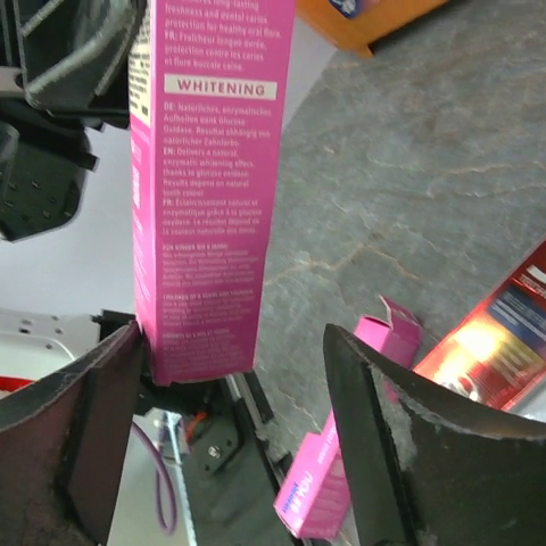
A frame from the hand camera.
- TCP-closest the pink carton at (x=209, y=59) or the pink toothpaste at (x=313, y=499): The pink carton.
